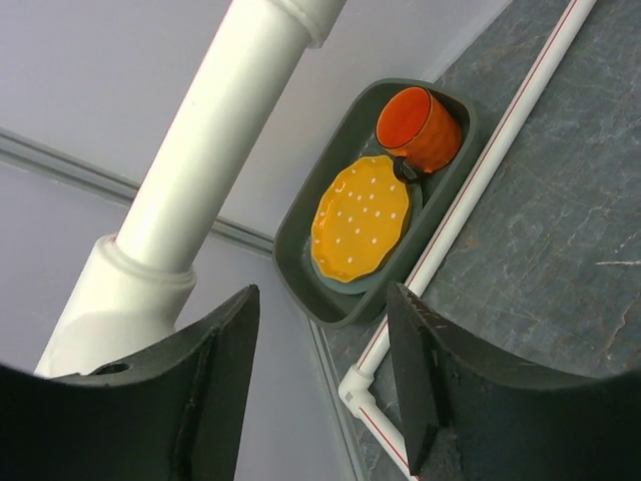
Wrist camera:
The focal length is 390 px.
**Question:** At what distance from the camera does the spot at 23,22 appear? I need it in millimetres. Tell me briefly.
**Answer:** 441 mm from the camera.

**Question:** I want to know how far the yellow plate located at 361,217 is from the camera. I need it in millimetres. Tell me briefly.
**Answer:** About 585 mm from the camera.

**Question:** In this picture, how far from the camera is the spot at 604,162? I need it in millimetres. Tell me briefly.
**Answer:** About 394 mm from the camera.

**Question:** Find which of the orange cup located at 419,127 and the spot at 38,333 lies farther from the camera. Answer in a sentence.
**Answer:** I'd go with the orange cup located at 419,127.

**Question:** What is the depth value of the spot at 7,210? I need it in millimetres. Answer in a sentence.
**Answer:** That's 470 mm.

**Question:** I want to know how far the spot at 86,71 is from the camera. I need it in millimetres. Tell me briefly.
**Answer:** Approximately 491 mm.

